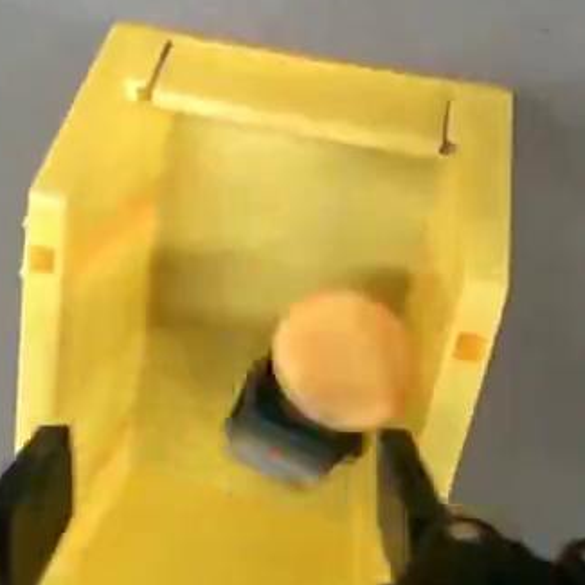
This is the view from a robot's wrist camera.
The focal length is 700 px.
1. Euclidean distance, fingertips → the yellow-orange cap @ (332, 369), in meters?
0.052m.
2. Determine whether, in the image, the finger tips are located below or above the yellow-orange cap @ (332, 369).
Below.
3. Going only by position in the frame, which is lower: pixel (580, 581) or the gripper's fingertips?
Pixel (580, 581).
